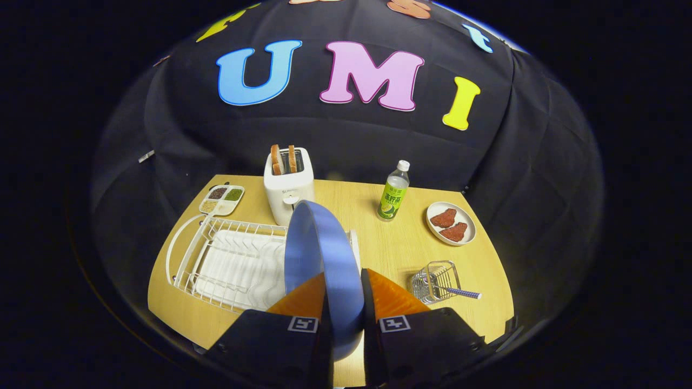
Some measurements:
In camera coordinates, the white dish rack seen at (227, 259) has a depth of 34.1 centimeters.
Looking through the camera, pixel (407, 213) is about 57.6 centimeters away.
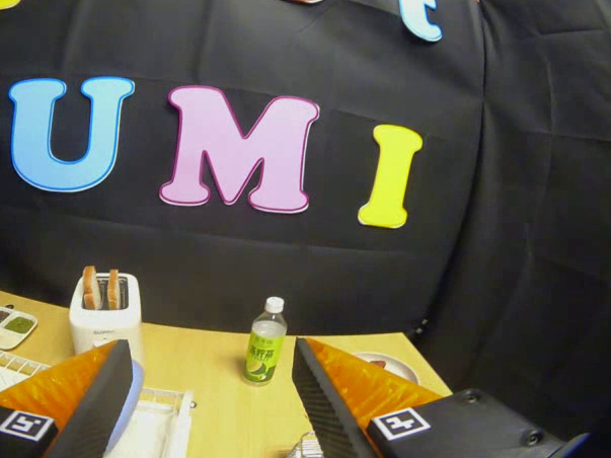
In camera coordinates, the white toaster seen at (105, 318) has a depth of 42.8 centimeters.
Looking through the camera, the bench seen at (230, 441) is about 41.0 centimeters away.
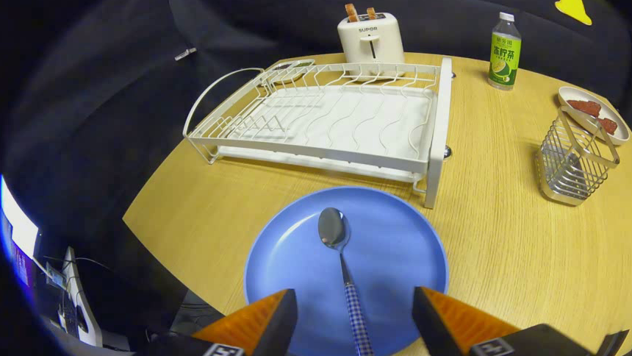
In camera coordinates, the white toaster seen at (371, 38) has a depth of 36.2 centimeters.
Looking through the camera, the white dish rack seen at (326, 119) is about 40.5 centimeters away.
